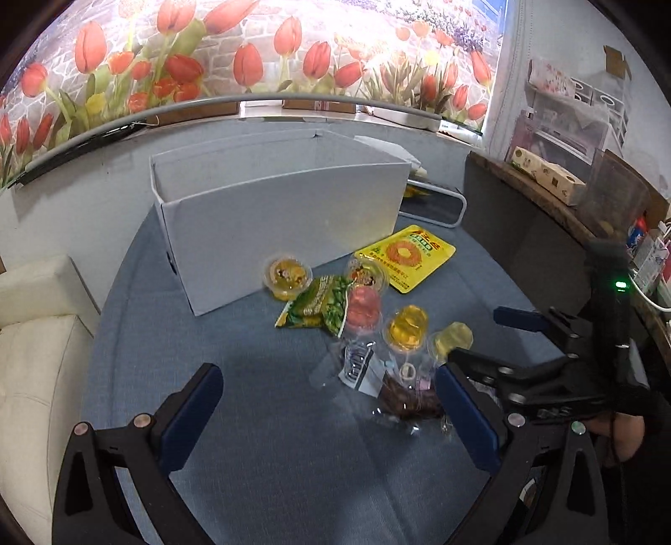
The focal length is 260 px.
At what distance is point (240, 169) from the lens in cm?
35.0

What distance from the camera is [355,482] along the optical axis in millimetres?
142

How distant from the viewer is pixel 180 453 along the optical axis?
6.1cm

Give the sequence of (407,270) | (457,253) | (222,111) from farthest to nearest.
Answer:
(222,111), (457,253), (407,270)

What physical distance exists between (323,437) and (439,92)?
808mm

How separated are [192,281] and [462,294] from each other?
0.30 metres

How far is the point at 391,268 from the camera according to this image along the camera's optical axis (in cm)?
30.6

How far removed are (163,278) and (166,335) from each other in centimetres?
8.6

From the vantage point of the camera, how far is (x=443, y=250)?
0.33 metres

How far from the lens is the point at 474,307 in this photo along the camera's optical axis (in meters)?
0.28

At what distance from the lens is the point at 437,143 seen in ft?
1.96

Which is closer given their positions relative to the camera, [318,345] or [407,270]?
[318,345]

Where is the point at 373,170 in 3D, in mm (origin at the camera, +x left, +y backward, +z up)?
(-45, -253, 128)

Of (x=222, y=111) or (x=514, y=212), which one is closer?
(x=222, y=111)

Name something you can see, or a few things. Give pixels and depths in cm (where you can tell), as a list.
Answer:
- cluttered shelf [545, 176]
- tall white box [285, 218]: 22.4 cm
- blue-clothed table [260, 439]: 15.8 cm
- flat yellow bag [407, 258]: 31.2 cm
- green packet [318, 305]: 22.2 cm
- white sofa [33, 335]

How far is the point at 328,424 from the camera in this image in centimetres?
17.4

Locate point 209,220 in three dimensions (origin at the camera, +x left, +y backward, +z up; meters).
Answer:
(0.092, -0.176, 0.053)

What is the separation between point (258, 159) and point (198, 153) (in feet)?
0.33
